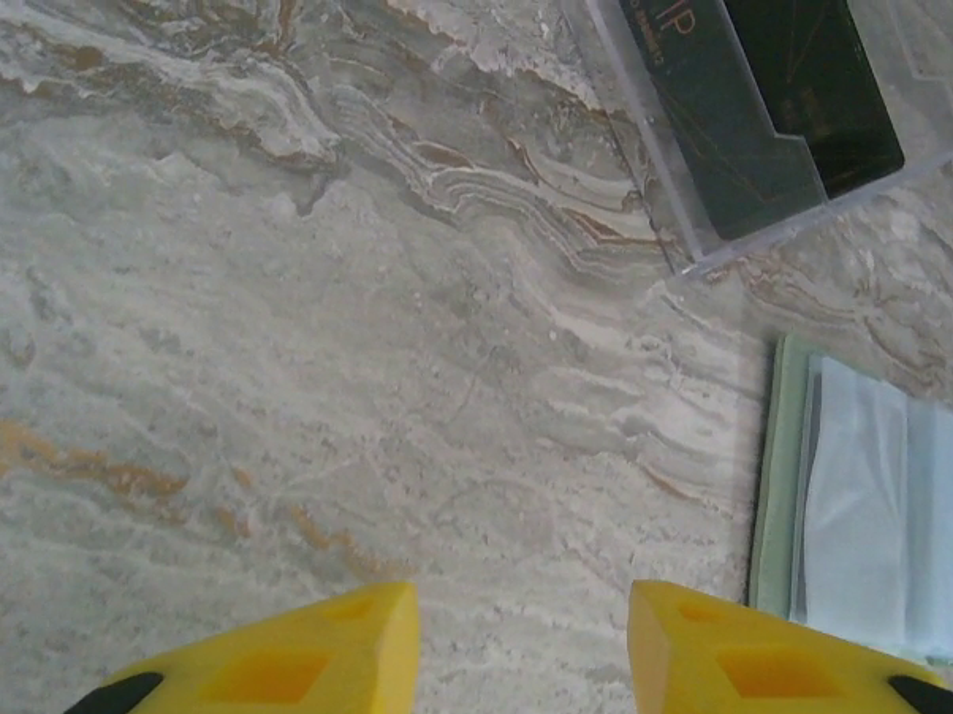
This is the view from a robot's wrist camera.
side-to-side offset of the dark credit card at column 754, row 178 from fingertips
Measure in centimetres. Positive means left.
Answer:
-7.1
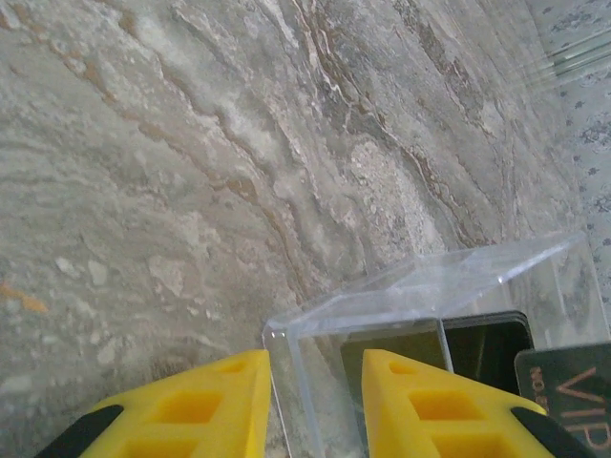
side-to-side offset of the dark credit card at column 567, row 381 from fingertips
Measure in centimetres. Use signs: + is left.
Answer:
-6.1
